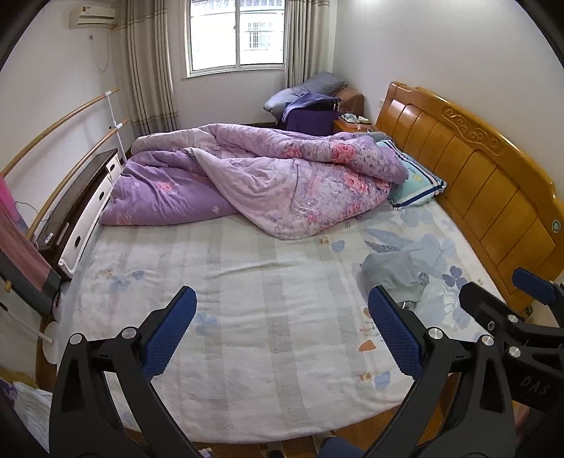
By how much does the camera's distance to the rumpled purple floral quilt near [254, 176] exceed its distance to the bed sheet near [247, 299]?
28.1 cm
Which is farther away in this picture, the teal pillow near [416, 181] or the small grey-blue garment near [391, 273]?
the teal pillow
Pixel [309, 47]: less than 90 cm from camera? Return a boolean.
false
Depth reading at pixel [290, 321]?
66.0 cm
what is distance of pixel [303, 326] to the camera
65.0 cm
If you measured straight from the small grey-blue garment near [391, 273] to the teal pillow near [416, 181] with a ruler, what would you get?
73.0 cm
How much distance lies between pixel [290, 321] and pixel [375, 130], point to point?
177.0 cm
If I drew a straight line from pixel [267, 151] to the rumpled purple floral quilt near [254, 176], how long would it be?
28.4 cm
